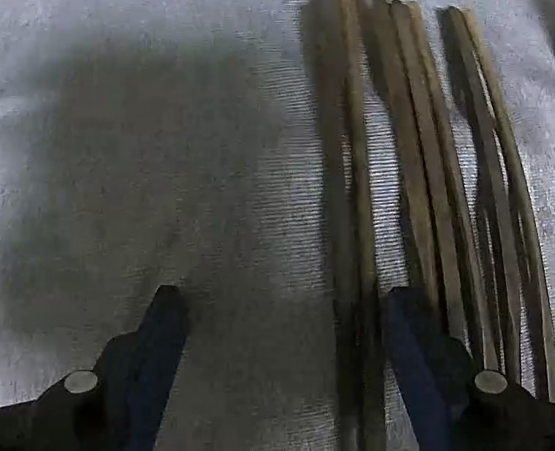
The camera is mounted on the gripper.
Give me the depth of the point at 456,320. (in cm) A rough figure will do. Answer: Around 13 cm.
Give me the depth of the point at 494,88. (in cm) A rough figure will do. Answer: Around 15 cm.
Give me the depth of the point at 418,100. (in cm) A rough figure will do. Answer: Around 14 cm.
